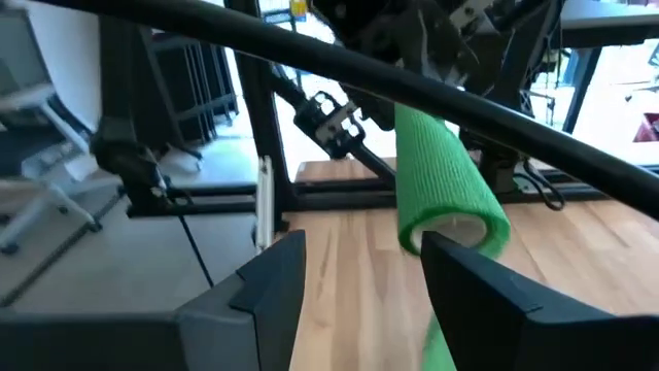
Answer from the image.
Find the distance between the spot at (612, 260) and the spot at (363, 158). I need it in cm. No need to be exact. 35 cm
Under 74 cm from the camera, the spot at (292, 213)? yes
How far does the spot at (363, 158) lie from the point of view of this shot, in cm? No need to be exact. 51 cm
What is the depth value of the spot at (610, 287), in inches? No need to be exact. 15 in
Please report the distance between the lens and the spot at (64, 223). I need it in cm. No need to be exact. 195 cm
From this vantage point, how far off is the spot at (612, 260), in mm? 424 mm
